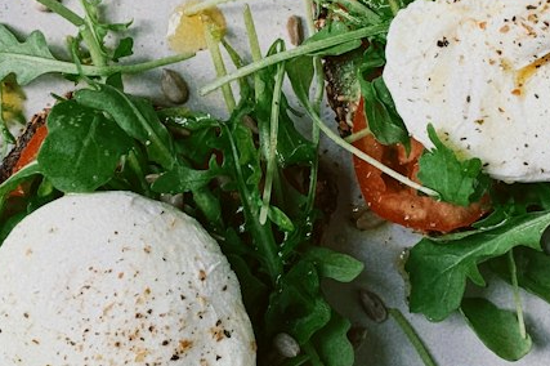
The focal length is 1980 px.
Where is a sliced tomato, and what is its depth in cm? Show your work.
Location: (402, 195)
Edges: (353, 139), (459, 231)
Size in the image = √((459 − 353)² + (231 − 139)²) = 140 px
Actual size ≈ 3.5 cm
Depth = focal length × actual size ÷ size in the image = 1980 × 3.5 ÷ 140 = 49.5 cm
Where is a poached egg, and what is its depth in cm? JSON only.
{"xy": [541, 50], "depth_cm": 45.9}
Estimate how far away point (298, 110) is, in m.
0.510
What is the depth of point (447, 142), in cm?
46.9
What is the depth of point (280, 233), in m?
0.499
